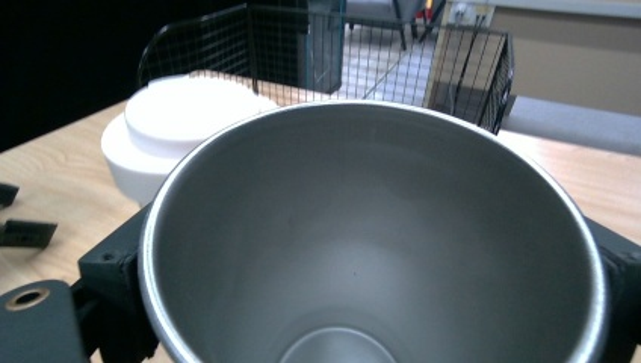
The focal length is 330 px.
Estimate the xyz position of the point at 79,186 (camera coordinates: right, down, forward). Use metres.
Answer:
(-0.284, 0.007, 0.385)

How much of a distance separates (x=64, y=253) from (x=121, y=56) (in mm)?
1176

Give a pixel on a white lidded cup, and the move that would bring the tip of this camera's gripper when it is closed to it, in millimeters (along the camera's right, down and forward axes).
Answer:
(182, 126), offset (-66, -29, 24)

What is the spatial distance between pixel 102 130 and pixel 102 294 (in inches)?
20.56

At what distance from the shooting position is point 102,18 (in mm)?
1133

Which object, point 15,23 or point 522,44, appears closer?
point 15,23

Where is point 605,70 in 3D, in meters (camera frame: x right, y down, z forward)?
(1.153, -0.448, 1.317)

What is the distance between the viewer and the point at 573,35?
129.3cm

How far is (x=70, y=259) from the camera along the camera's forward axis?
0.983ft

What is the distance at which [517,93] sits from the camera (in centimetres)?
148.2

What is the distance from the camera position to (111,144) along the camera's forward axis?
14.4 cm

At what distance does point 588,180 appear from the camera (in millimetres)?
411

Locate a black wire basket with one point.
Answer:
(422,52)

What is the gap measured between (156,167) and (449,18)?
5.174 feet

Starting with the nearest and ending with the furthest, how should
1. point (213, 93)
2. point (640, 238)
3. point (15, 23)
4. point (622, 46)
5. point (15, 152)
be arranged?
point (213, 93) → point (640, 238) → point (15, 152) → point (15, 23) → point (622, 46)

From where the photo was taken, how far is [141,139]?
13.6 cm

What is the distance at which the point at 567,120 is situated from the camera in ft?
6.70

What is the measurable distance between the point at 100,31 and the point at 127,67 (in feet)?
0.48

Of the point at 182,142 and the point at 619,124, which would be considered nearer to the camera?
the point at 182,142
